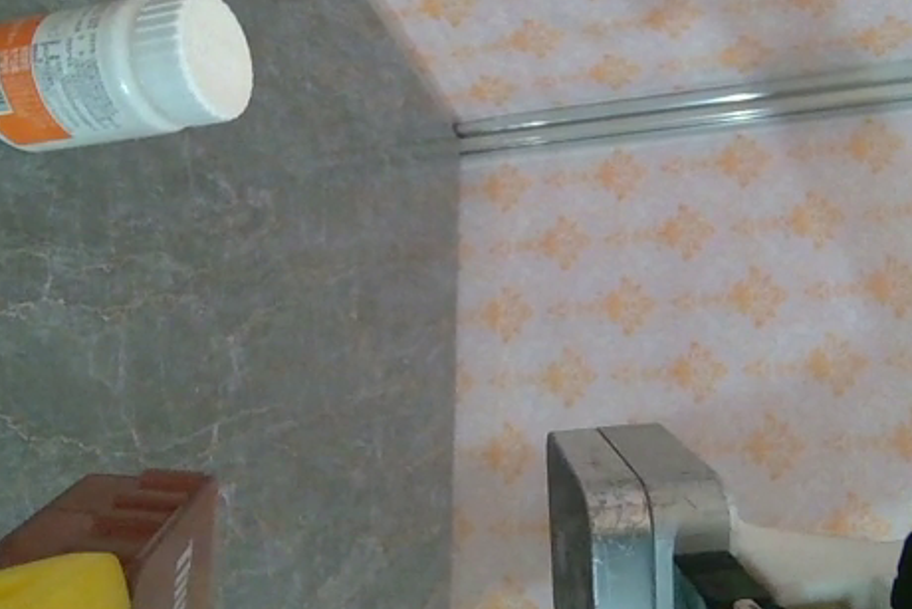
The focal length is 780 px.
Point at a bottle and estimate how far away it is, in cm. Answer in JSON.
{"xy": [131, 68], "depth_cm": 23.6}
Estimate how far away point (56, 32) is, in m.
0.24
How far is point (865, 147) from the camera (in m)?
0.76
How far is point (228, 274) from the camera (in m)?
0.39
